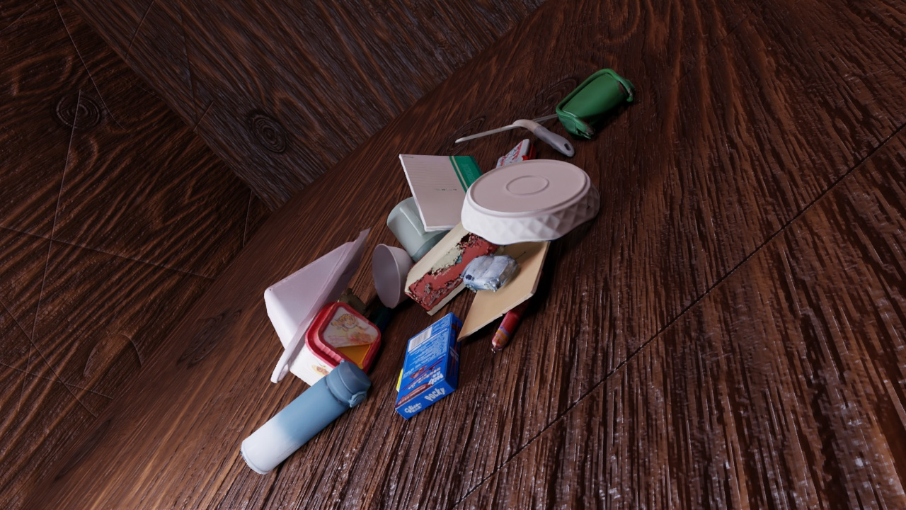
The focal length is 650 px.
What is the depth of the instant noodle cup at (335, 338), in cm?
108.2
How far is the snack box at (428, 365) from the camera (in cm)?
88.9
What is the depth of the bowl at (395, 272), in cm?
118.0
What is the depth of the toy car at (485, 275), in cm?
93.6
